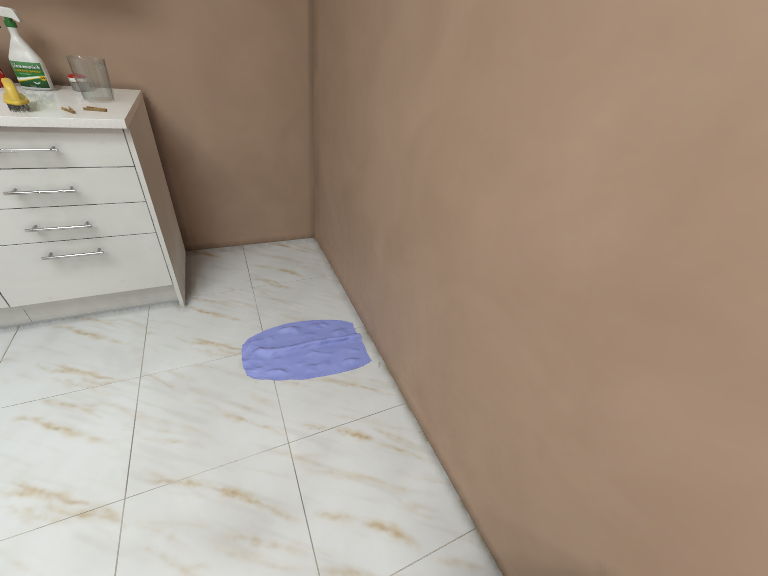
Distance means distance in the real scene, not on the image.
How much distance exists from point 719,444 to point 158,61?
7.586 feet

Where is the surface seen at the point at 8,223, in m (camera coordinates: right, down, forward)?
(-1.413, -0.243, 1.263)

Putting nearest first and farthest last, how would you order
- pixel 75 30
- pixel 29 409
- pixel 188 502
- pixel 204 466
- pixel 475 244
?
1. pixel 475 244
2. pixel 188 502
3. pixel 204 466
4. pixel 29 409
5. pixel 75 30

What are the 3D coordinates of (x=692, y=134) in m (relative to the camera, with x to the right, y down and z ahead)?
(0.411, -0.205, 0.447)

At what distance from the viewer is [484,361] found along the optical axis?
0.925 metres

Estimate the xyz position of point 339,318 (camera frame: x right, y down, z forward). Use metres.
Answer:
(-0.243, 0.167, 1.833)

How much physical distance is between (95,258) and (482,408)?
1678mm

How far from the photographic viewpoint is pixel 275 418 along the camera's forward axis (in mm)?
1329

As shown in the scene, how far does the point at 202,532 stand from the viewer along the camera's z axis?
1.012 meters

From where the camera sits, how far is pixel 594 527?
0.689 m

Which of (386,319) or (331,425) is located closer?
(331,425)

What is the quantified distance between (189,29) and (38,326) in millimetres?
1553

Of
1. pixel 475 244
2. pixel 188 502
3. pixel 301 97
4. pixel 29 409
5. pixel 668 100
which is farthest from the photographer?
pixel 301 97

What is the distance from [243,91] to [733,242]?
81.88 inches

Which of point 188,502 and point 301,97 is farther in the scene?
point 301,97

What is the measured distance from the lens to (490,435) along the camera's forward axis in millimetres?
956

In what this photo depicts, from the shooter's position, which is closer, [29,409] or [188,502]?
[188,502]

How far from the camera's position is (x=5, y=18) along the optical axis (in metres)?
1.254

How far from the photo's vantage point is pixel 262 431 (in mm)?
1281

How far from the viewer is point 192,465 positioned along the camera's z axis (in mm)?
1157

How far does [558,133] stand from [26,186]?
68.29 inches

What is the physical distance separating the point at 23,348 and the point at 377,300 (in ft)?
5.075

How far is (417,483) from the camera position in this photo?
119.5cm
